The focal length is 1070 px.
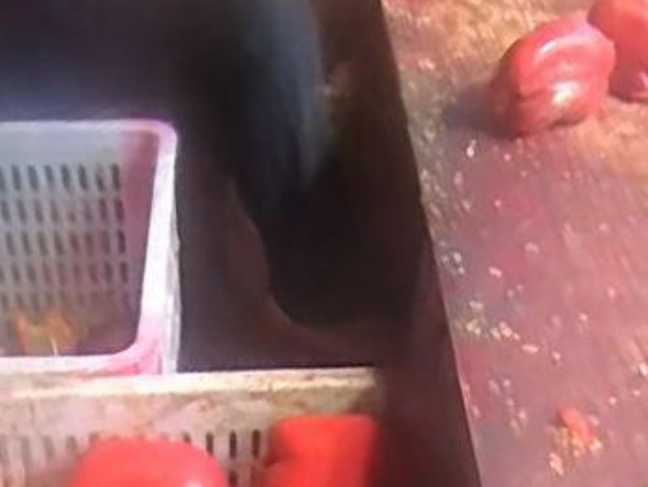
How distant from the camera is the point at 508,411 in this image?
63.0cm

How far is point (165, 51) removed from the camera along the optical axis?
139.1cm

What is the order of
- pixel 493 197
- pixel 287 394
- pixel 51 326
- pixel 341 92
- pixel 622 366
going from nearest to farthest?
pixel 622 366 < pixel 287 394 < pixel 493 197 < pixel 51 326 < pixel 341 92

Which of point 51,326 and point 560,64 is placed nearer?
point 560,64

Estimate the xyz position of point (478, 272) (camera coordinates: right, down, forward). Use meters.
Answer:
(0.103, 0.020, 0.738)

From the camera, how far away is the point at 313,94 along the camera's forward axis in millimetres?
995

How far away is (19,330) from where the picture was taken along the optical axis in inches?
40.89

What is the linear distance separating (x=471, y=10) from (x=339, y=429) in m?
0.558

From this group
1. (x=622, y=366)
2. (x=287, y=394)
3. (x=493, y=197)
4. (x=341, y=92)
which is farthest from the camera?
(x=341, y=92)

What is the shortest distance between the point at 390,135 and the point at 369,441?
56.5cm

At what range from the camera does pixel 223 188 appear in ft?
3.786

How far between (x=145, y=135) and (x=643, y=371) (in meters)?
0.516

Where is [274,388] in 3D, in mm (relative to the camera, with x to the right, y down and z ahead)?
(-34, 99, 733)

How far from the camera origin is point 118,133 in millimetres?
988

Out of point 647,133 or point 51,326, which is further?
point 51,326

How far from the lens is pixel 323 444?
0.702 meters

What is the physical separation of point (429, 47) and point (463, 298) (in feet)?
1.260

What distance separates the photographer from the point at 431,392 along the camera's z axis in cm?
79.1

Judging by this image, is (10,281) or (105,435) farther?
(10,281)

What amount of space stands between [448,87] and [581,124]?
11.7 centimetres

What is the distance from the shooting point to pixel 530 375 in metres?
0.656

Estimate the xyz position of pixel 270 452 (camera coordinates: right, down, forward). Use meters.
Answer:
(-0.036, 0.142, 0.727)

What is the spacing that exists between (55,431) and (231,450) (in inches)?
4.90
